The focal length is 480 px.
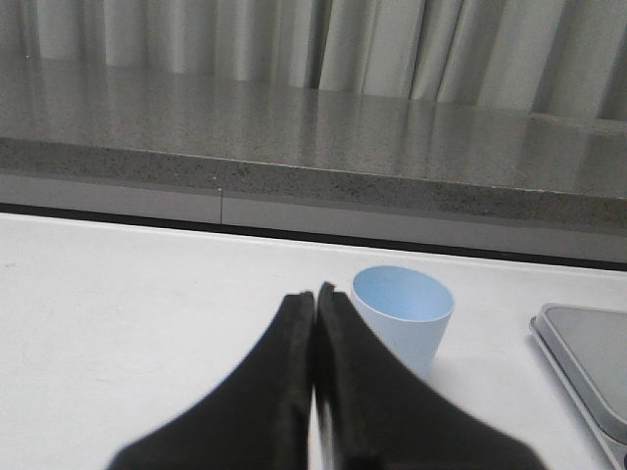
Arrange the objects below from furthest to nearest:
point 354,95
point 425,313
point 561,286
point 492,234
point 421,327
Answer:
1. point 354,95
2. point 492,234
3. point 561,286
4. point 425,313
5. point 421,327

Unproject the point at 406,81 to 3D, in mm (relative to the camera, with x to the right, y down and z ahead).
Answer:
(217, -312, 1142)

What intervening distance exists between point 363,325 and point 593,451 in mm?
331

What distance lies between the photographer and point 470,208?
571 mm

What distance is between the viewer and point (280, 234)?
1.968ft

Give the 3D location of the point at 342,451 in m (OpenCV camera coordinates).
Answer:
(0.004, 0.032, 0.065)

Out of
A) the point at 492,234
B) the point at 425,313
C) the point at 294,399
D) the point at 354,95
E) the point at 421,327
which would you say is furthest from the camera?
the point at 354,95

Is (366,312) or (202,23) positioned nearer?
(366,312)

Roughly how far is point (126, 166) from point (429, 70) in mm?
809

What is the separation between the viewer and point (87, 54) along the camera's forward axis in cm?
112.9

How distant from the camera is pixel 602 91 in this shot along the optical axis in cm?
115.3

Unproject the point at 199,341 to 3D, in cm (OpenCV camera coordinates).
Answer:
(-9.5, 10.6, 39.9)

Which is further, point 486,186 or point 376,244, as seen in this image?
point 376,244

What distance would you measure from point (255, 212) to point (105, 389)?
0.284m

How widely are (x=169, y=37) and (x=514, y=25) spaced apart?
0.806 meters

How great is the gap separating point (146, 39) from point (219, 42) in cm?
16.6

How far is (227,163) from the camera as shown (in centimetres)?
55.1

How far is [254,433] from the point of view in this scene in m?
0.063

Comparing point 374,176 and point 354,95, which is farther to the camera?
point 354,95

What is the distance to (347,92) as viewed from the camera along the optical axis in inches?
44.69

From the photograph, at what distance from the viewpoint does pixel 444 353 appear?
422mm

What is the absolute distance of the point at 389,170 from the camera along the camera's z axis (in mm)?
577
